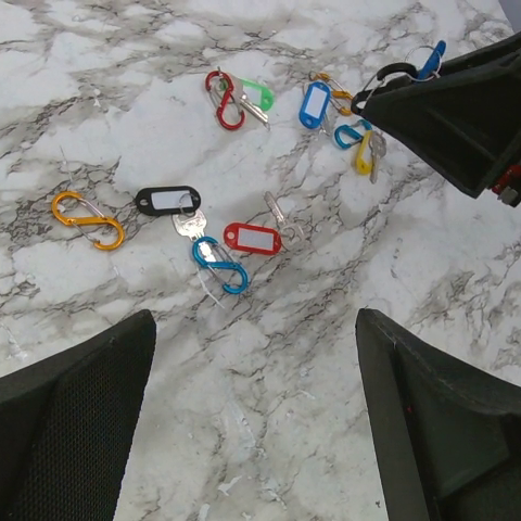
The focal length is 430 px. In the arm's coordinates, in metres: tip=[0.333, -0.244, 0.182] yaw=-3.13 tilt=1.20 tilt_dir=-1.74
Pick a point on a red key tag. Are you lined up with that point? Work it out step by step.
Red key tag: at (244, 238)
Going straight down, the gripper lands at: (160, 354)
Gap right in the image ≈ 0.058 m
Gap up in the image ≈ 0.091 m
Image right, in the arm's axes = (cos(yaw), sin(yaw)) = (cos(-3.13), sin(-3.13)) = (-1.000, -0.012)
Image up, in the arm's axes = (-sin(yaw), cos(yaw)) = (0.012, -1.000)
Move = gap right · image right + gap up · image up = 0.058 · (-1.000, -0.012) + 0.091 · (0.012, -1.000) = (-0.057, -0.092) m
Target = tip + move = (0.333, -0.244) + (-0.057, -0.092) = (0.276, -0.336) m
Distance to move = √((-0.057)² + (-0.092)²) = 0.108 m
Lined up (within 0.02 m)? 0.108 ≥ 0.02, so no
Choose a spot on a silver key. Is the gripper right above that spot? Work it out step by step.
Silver key: at (377, 141)
Going straight down, the gripper lands at: (160, 354)
Gap right in the image ≈ 0.194 m
Gap up in the image ≈ 0.213 m
Image right, in the arm's axes = (cos(yaw), sin(yaw)) = (cos(-3.13), sin(-3.13)) = (-1.000, -0.012)
Image up, in the arm's axes = (-sin(yaw), cos(yaw)) = (0.012, -1.000)
Move = gap right · image right + gap up · image up = 0.194 · (-1.000, -0.012) + 0.213 · (0.012, -1.000) = (-0.191, -0.215) m
Target = tip + move = (0.333, -0.244) + (-0.191, -0.215) = (0.142, -0.459) m
Distance to move = √((-0.191)² + (-0.215)²) = 0.288 m
Lined up (within 0.02 m)? 0.288 ≥ 0.02, so no
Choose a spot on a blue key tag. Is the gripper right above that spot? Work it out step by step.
Blue key tag: at (317, 98)
Going straight down, the gripper lands at: (160, 354)
Gap right in the image ≈ 0.125 m
Gap up in the image ≈ 0.238 m
Image right, in the arm's axes = (cos(yaw), sin(yaw)) = (cos(-3.13), sin(-3.13)) = (-1.000, -0.012)
Image up, in the arm's axes = (-sin(yaw), cos(yaw)) = (0.012, -1.000)
Move = gap right · image right + gap up · image up = 0.125 · (-1.000, -0.012) + 0.238 · (0.012, -1.000) = (-0.122, -0.239) m
Target = tip + move = (0.333, -0.244) + (-0.122, -0.239) = (0.211, -0.483) m
Distance to move = √((-0.122)² + (-0.239)²) = 0.268 m
Lined up (within 0.02 m)? 0.268 ≥ 0.02, so no
